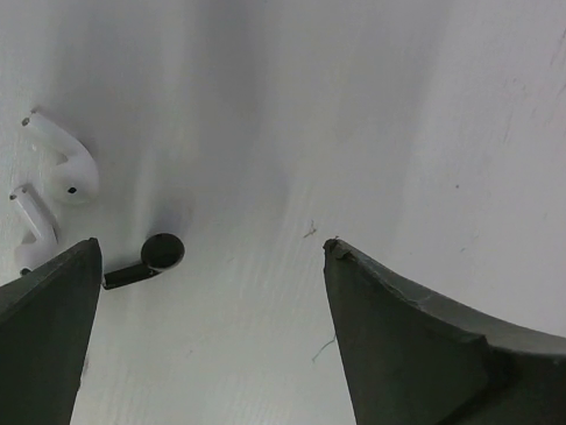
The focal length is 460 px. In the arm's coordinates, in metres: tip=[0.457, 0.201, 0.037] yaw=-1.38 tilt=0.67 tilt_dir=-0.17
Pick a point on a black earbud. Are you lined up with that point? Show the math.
Black earbud: at (162, 253)
Going straight down, the gripper lands at: (195, 225)
Error right in the picture ~ -0.014 m
Error up in the picture ~ -0.006 m
Picture right, in the arm's axes = (cos(yaw), sin(yaw)) = (cos(-1.38), sin(-1.38)) = (0.190, -0.982)
Picture up, in the arm's axes = (-sin(yaw), cos(yaw)) = (0.982, 0.190)
Move = error right * picture right + error up * picture up = -0.014 * (0.190, -0.982) + (-0.006) * (0.982, 0.190) = (-0.009, 0.013) m
New position = tip + move = (0.457, 0.201) + (-0.009, 0.013) = (0.448, 0.214) m
Length of the move = sqrt((-0.009)**2 + 0.013**2) = 0.016 m
Lined up (within 0.02 m)? 0.016 < 0.02, so yes
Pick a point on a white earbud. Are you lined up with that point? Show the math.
White earbud: at (71, 183)
Going straight down, the gripper lands at: (195, 225)
Error right in the picture ~ -0.043 m
Error up in the picture ~ 0.020 m
Picture right, in the arm's axes = (cos(yaw), sin(yaw)) = (cos(-1.38), sin(-1.38)) = (0.190, -0.982)
Picture up, in the arm's axes = (-sin(yaw), cos(yaw)) = (0.982, 0.190)
Move = error right * picture right + error up * picture up = -0.043 * (0.190, -0.982) + 0.020 * (0.982, 0.190) = (0.011, 0.046) m
New position = tip + move = (0.457, 0.201) + (0.011, 0.046) = (0.468, 0.247) m
Length of the move = sqrt(0.011**2 + 0.046**2) = 0.047 m
Lined up (within 0.02 m)? 0.047 >= 0.02, so no
